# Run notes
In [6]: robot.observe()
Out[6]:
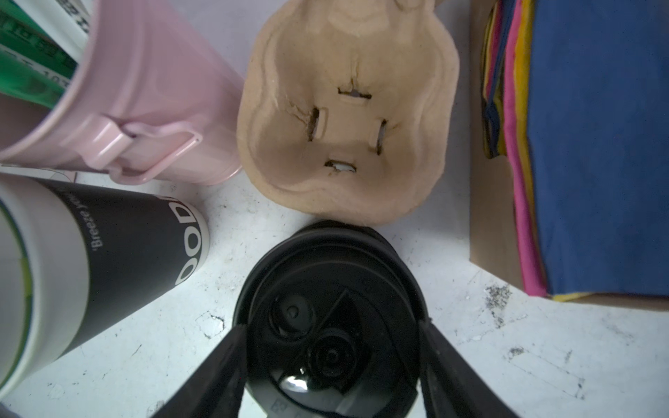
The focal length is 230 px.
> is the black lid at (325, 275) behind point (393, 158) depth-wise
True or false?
false
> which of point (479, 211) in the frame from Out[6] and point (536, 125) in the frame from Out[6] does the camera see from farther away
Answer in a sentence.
Between point (479, 211) in the frame from Out[6] and point (536, 125) in the frame from Out[6], the greater distance from the camera belongs to point (479, 211) in the frame from Out[6].
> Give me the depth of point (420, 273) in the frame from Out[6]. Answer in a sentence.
Point (420, 273) in the frame from Out[6] sits 6.7 inches from the camera.
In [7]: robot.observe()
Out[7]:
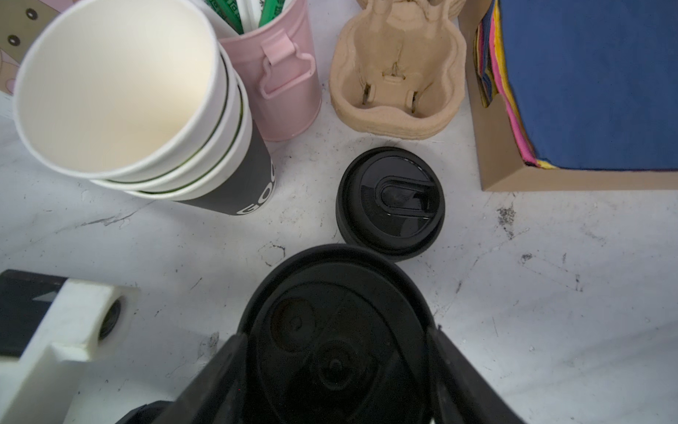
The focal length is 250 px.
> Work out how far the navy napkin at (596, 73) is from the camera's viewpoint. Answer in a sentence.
The distance from the camera to the navy napkin at (596, 73) is 7.8 inches.
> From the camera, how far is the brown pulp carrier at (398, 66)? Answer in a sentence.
The depth of the brown pulp carrier at (398, 66) is 9.3 inches.
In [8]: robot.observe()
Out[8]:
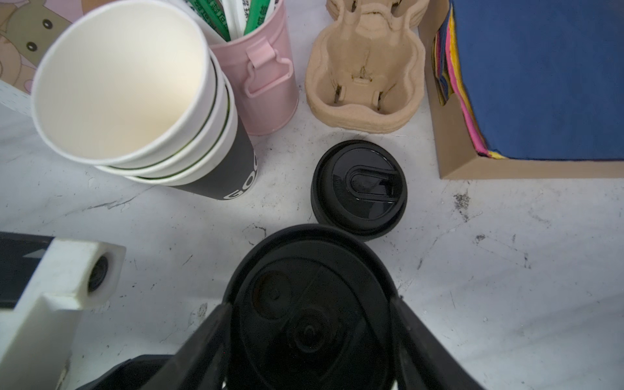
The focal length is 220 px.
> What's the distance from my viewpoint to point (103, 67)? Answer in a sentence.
Judging by eye, point (103, 67) is 4.8 inches from the camera.
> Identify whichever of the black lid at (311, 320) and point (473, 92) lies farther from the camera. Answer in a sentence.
Checking the black lid at (311, 320) against point (473, 92), the farther from the camera turns out to be point (473, 92).
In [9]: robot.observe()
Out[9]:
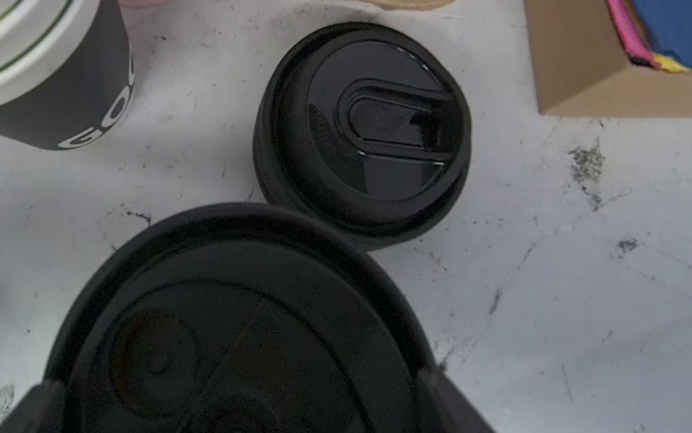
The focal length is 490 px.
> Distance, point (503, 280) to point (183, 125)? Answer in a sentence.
A straight line from point (503, 280) to point (183, 125) would be 6.2 inches long.
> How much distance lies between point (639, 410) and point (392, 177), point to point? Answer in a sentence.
The 3D distance between point (639, 410) and point (392, 177) comes to 5.7 inches.
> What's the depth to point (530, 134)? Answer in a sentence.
The distance between the lens and point (530, 134) is 10.1 inches.
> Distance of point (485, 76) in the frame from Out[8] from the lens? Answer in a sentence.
The z-distance from the camera to point (485, 76) in the frame from Out[8] is 7.7 inches.
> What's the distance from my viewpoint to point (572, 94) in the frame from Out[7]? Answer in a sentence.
Point (572, 94) in the frame from Out[7] sits 7.6 inches from the camera.
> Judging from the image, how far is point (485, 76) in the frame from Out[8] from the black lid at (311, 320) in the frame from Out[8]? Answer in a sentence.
The direct distance between point (485, 76) in the frame from Out[8] and the black lid at (311, 320) in the frame from Out[8] works out to 9.4 inches.
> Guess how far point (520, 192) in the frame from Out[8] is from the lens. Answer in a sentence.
Point (520, 192) in the frame from Out[8] lies at roughly 8.9 inches from the camera.
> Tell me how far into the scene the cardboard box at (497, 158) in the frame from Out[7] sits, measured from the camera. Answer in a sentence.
The cardboard box at (497, 158) in the frame from Out[7] sits 8.2 inches from the camera.
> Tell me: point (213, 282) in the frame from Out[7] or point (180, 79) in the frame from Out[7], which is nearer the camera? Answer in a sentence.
Looking at point (213, 282) in the frame from Out[7] and point (180, 79) in the frame from Out[7], the camera sits closer to point (180, 79) in the frame from Out[7].
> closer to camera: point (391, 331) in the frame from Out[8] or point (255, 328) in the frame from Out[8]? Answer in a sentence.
Comparing point (391, 331) in the frame from Out[8] and point (255, 328) in the frame from Out[8], the smaller distance from the camera belongs to point (391, 331) in the frame from Out[8].
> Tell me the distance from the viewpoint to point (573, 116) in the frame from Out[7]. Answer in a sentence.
From where the picture was taken, point (573, 116) in the frame from Out[7] is about 7.5 inches away.
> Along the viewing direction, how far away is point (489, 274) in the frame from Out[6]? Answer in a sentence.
The z-distance from the camera to point (489, 274) in the frame from Out[6] is 6.4 inches.
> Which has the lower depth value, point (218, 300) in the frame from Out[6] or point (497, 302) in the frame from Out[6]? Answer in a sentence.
Of point (497, 302) in the frame from Out[6] and point (218, 300) in the frame from Out[6], the one nearer the lens is point (497, 302) in the frame from Out[6].
